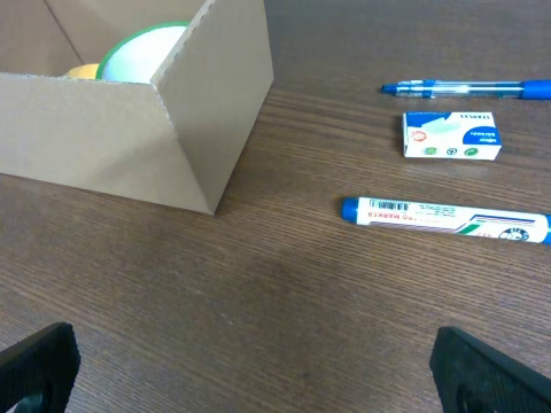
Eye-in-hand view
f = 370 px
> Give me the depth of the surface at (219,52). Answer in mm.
198
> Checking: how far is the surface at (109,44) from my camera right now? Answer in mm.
307
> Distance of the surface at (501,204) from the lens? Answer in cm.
21.8
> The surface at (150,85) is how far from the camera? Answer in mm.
150
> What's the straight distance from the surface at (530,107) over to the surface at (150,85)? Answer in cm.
24.5
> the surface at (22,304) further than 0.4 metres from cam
no
